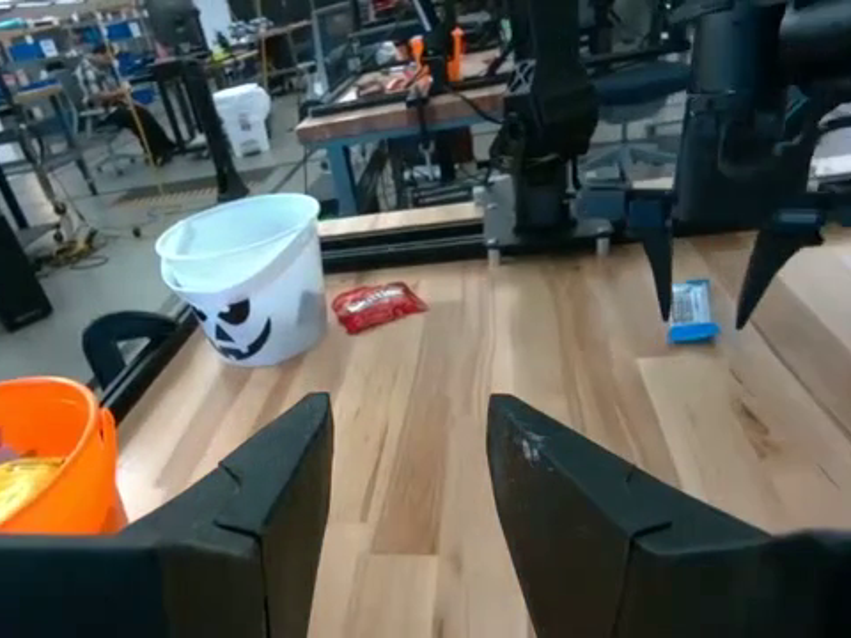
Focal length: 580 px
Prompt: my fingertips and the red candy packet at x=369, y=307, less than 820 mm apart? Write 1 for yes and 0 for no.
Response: 1

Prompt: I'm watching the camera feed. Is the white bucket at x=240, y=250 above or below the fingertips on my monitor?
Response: above

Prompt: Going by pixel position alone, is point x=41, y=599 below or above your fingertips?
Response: below

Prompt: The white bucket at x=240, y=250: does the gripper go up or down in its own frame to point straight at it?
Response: down

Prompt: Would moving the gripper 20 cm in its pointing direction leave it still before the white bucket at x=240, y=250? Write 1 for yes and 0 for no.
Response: 1

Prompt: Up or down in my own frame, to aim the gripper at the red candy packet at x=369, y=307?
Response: down

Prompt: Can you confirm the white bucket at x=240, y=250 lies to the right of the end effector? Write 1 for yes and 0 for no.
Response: 0

